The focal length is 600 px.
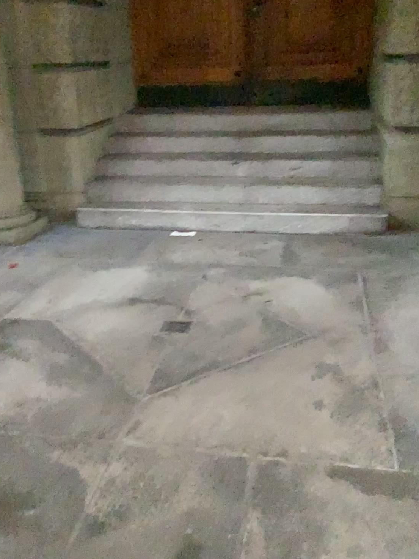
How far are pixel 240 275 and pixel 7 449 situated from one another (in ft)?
6.54

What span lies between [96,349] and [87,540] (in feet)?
4.06

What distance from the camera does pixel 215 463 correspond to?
216cm

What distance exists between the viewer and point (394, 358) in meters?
2.85

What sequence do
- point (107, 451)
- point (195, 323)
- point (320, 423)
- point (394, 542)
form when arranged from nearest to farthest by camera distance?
1. point (394, 542)
2. point (107, 451)
3. point (320, 423)
4. point (195, 323)

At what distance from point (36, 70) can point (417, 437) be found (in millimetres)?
3959

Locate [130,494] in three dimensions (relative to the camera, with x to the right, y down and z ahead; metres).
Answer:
(-0.26, 0.70, 2.01)

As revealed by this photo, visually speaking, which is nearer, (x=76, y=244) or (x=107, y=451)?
(x=107, y=451)

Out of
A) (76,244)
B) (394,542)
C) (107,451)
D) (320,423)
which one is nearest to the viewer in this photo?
(394,542)

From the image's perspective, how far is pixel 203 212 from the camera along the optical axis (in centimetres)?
488

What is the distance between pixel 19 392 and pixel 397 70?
346 cm

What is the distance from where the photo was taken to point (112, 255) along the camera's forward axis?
428 centimetres

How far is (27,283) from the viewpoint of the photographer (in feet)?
12.5

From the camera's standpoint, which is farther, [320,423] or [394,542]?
[320,423]

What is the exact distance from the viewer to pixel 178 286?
3730 mm

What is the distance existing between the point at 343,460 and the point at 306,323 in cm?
112

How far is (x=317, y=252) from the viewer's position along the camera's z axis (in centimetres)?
426

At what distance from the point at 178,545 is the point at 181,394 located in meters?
0.83

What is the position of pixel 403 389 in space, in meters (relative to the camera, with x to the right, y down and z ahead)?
(0.81, 0.46, 2.59)

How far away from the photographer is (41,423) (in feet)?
7.86

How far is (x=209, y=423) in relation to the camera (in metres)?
2.39

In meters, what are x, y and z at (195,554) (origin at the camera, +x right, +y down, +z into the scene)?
(-0.04, 0.79, 1.78)
